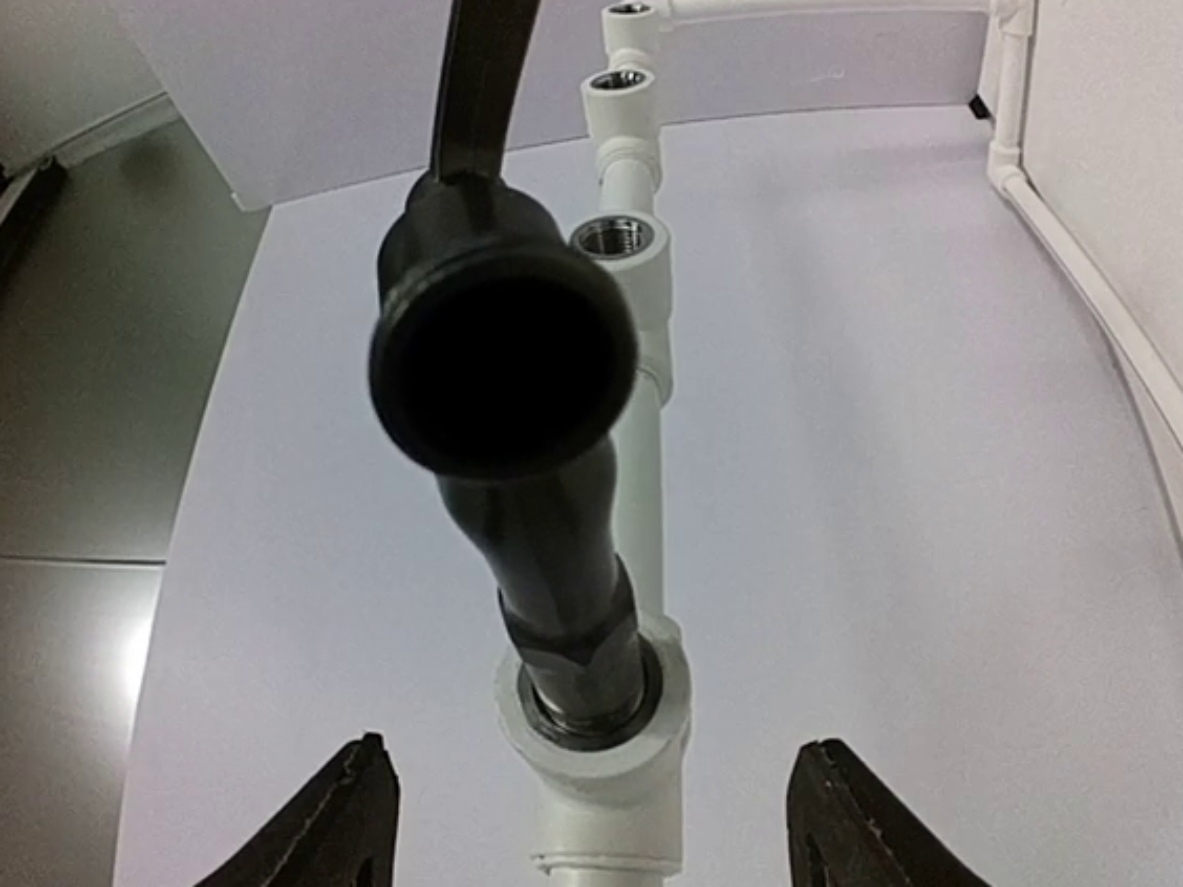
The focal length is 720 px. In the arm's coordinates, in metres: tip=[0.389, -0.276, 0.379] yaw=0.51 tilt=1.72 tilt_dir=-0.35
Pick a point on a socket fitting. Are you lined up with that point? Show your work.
Socket fitting: at (594, 762)
Where the gripper would land, going straight down: right of the image
Gap right in the image ≈ 0.030 m, ignoring height (the point only appears left of the landing spot because of the viewpoint)
Gap up in the image ≈ -0.001 m
Image right, in the arm's axes = (cos(yaw), sin(yaw)) = (cos(0.51), sin(0.51)) = (0.873, 0.488)
Image up, in the arm's axes = (-sin(yaw), cos(yaw)) = (-0.488, 0.873)
Move = gap right * image right + gap up * image up = 0.030 * (0.873, 0.488) + (-0.001) * (-0.488, 0.873) = (0.027, 0.014) m
Goal = tip + move = (0.389, -0.276) + (0.027, 0.014) = (0.416, -0.262) m
Distance to move = sqrt(0.027^2 + 0.014^2) = 0.030 m
Lined up (within 0.02 m)? 0.030 >= 0.02, so no
